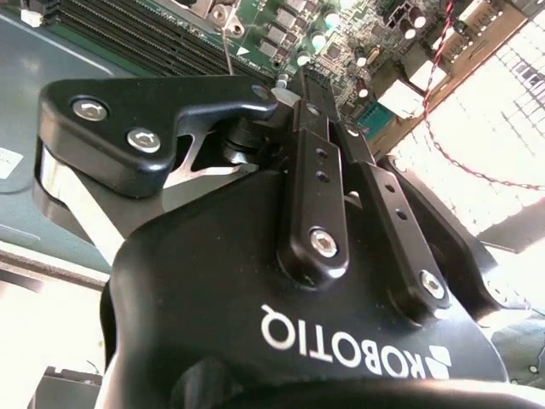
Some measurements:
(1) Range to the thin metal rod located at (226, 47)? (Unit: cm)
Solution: 21.0
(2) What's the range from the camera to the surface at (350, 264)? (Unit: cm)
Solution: 7.2
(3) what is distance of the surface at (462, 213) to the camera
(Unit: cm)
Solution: 15.2
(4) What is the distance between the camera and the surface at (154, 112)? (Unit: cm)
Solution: 7.9
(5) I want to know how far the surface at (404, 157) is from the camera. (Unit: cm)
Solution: 20.3
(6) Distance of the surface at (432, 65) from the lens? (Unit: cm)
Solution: 18.6
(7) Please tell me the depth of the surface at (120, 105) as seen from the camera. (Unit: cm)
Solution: 7.6
